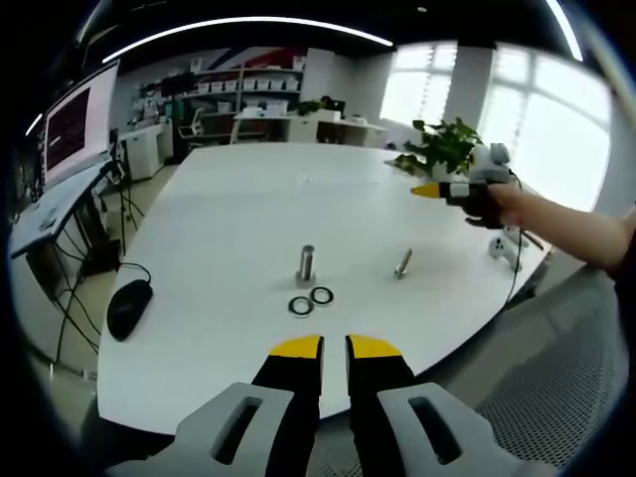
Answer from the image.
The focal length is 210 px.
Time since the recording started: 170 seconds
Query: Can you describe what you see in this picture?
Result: A wide-angle view of an office shows a large white table with metal bolts, two rings and a computer mouse on it, while a person's hand holds a yellow-tipped gripper on the right.
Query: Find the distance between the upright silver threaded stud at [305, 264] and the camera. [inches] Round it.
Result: 12 inches
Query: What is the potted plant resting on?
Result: The potted plant is on the white table.
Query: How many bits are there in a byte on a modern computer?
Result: Eight bits
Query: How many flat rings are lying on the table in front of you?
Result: There are two rings on the table.
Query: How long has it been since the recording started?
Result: 170 seconds
